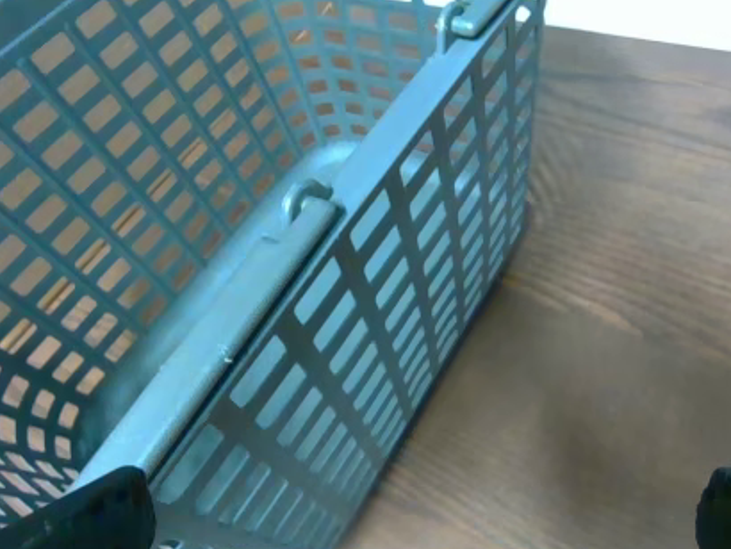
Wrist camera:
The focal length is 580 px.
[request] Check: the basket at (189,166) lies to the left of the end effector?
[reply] Yes.
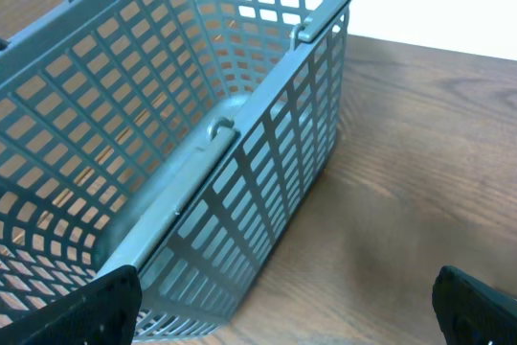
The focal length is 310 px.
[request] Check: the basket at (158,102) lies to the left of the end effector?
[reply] Yes.
